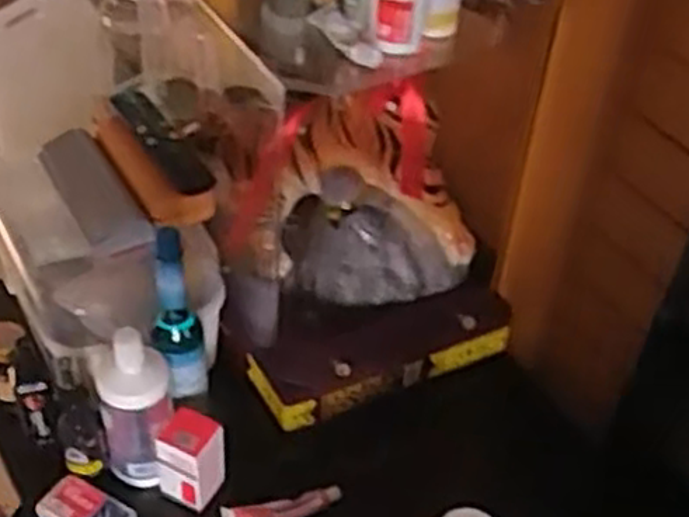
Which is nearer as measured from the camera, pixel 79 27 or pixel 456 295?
pixel 456 295

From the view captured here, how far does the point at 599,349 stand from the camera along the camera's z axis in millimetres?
886

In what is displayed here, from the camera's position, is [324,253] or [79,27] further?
[79,27]

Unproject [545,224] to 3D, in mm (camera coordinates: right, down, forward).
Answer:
(185, -30, 968)

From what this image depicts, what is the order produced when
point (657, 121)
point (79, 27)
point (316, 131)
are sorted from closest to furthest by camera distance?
point (657, 121) → point (316, 131) → point (79, 27)

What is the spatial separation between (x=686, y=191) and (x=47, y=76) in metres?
0.716

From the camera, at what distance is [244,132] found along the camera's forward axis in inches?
37.60

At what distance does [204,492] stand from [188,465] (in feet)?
0.125

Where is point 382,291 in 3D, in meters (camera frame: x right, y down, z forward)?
(0.033, 0.032, 0.928)

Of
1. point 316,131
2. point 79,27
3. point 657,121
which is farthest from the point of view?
point 79,27

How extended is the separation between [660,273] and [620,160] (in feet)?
0.327

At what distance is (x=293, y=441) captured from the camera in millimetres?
964

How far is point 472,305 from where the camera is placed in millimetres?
952

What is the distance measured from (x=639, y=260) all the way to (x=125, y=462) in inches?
18.09

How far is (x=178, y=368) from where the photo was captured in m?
0.825

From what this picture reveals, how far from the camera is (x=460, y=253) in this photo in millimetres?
951

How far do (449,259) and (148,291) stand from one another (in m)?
0.285

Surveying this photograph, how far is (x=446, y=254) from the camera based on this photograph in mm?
941

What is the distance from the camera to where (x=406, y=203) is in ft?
2.973

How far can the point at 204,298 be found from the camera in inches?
36.66

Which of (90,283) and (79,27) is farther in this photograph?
(79,27)

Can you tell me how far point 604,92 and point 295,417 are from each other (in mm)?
378

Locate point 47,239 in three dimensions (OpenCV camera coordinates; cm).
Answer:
(-28.6, -1.8, 93.7)
